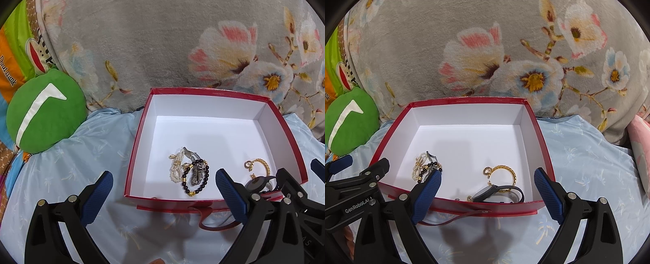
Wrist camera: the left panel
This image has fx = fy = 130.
### In three-dimensional space, how far apart are the metal watch at 196,175 and the red box at 140,125? Report lengths in m. Roughly is fine. Number only.
0.14

### is point 225,84 more distant from the lens than the red box at 140,125
yes

### How far away does point 244,73 sit from the point where this was shot? Report lengths in m. Roughly is fine. Number only.
0.27

